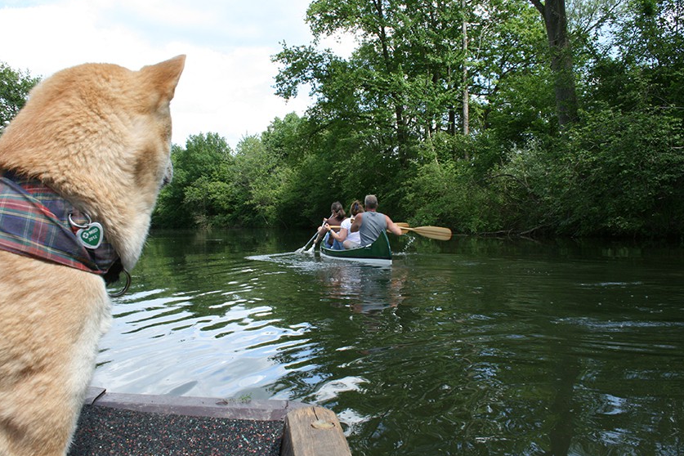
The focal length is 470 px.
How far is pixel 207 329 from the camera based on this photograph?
18.8ft

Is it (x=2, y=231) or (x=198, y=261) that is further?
(x=198, y=261)

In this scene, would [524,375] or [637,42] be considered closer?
[524,375]

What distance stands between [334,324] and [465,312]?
1.73 meters

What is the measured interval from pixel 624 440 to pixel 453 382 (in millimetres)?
1260

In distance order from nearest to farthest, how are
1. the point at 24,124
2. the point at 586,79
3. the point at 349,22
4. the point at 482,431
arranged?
1. the point at 24,124
2. the point at 482,431
3. the point at 586,79
4. the point at 349,22

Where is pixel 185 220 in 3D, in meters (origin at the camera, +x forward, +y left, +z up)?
(60.86, 20.05, 1.00)

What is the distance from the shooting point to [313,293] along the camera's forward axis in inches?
311

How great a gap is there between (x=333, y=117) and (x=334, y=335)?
23818 mm

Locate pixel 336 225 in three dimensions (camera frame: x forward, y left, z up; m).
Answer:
(14.31, 0.17, 0.09)

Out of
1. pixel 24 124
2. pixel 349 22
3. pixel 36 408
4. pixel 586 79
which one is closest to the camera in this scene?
pixel 36 408

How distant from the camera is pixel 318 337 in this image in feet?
17.1

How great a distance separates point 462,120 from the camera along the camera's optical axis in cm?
2736

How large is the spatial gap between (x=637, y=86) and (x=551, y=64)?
3.67 metres

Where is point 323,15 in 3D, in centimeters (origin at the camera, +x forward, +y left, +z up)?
(2606, 104, 1179)

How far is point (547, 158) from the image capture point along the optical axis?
631 inches

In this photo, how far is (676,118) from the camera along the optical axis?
11.7 meters

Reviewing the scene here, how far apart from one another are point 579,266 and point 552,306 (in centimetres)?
422

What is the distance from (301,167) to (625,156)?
26.1 meters

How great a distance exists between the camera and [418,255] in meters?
13.5

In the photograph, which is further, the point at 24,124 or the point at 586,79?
the point at 586,79

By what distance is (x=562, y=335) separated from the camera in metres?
4.94

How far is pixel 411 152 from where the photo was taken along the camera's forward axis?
85.4 feet
